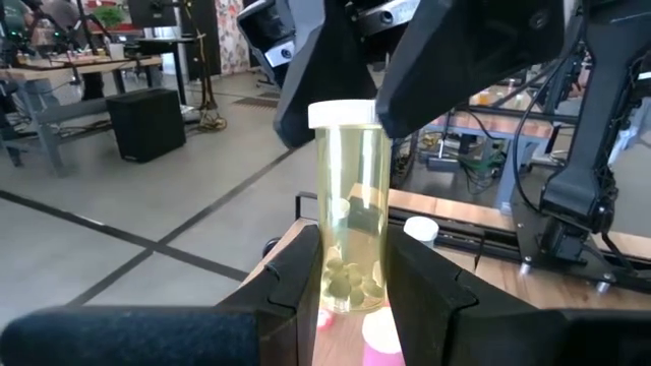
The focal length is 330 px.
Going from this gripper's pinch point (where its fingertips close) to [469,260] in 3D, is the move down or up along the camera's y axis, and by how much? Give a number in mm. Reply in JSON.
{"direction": "down", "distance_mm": 110}

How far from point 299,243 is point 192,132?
13.246ft

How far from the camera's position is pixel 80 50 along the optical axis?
298.2 centimetres

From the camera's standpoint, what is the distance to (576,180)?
0.483 metres

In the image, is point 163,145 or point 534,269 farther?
point 163,145

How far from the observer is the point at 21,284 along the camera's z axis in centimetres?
161.6

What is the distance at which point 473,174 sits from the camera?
246.8 cm

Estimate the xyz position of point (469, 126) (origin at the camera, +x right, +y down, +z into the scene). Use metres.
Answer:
(0.638, -0.266, 1.476)

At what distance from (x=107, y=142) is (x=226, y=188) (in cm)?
173.5

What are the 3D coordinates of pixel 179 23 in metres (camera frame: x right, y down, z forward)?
(-1.702, -1.861, 3.756)

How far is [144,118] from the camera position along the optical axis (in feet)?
9.527

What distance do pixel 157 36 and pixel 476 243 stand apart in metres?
4.111

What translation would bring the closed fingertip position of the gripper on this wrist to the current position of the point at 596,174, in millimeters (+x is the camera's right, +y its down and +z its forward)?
(375, -35, 356)

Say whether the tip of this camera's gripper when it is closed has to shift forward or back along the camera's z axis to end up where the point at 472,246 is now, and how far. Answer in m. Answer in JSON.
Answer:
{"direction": "forward", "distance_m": 0.469}

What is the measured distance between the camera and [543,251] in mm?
542

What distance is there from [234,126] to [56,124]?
1.726m

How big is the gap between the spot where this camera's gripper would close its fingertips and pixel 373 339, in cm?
9.6

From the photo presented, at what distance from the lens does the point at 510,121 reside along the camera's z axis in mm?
1422

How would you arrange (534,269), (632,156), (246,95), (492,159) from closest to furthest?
(534,269) < (492,159) < (632,156) < (246,95)

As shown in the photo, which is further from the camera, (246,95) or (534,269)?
(246,95)

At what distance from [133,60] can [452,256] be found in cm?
347.1

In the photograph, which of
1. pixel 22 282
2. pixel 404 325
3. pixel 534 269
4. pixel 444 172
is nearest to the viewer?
pixel 404 325

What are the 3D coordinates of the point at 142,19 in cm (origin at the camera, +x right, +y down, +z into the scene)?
(-191.9, -172.5, 338.9)

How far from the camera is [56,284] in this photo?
1624 mm

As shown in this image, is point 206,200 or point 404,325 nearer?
point 404,325

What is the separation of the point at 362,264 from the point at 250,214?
2.262m

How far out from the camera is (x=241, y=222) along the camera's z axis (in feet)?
7.182
